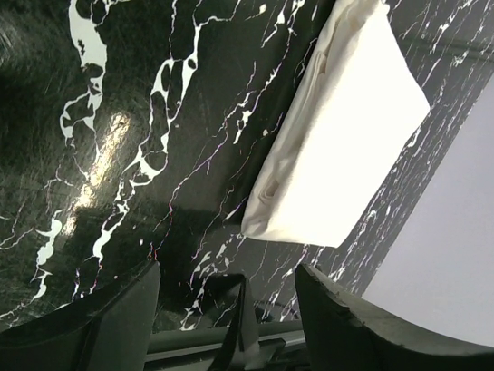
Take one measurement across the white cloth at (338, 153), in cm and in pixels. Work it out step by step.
Real span ≈ 20.9 cm
Endpoints: (300, 242), (392, 32)
Span in the image = sqrt((392 - 300)^2 + (242 - 32)^2) = 229 px
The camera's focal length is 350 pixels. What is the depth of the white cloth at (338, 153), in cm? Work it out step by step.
Distance = focal length * real span / span in the image = 350 * 20.9 / 229 = 31.9 cm
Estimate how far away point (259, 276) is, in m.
0.40
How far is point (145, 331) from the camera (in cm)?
12.4
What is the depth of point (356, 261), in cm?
65.8
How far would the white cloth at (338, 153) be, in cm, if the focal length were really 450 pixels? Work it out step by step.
Distance = focal length * real span / span in the image = 450 * 20.9 / 229 = 41.1 cm
